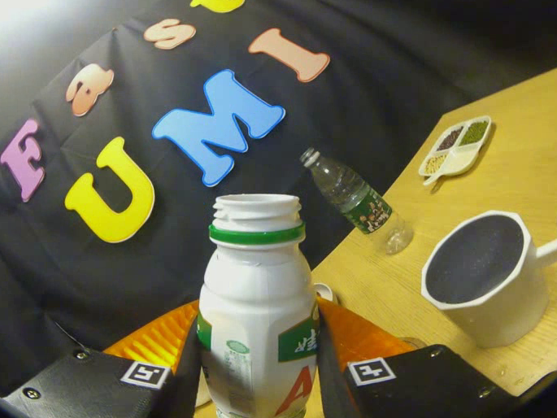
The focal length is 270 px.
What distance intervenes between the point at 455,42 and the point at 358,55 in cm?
41.9

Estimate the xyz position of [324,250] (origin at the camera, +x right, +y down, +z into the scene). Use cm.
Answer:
(13.2, 13.7, 75.7)

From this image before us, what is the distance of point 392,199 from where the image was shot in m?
0.557

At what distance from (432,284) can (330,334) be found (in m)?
0.086

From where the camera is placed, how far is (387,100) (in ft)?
2.674

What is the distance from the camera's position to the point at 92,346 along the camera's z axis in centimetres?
64.1

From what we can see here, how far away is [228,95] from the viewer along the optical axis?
77.5cm

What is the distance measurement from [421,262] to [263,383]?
272 millimetres

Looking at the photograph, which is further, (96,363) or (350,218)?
(350,218)

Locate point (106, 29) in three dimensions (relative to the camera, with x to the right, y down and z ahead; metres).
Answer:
(-0.782, -0.941, 0.753)

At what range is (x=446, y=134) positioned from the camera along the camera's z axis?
530 mm

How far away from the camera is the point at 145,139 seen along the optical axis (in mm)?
738

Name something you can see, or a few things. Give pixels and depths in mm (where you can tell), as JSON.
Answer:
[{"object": "uncapped white bottle", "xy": [258, 314], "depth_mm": 94}, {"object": "wooden table", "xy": [556, 135]}]

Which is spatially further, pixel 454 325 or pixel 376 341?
pixel 454 325

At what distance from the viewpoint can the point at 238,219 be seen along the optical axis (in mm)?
97

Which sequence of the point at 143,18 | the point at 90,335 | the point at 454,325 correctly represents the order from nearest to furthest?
the point at 454,325 < the point at 90,335 < the point at 143,18

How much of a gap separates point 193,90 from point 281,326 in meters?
0.881

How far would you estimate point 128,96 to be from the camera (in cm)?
74.4
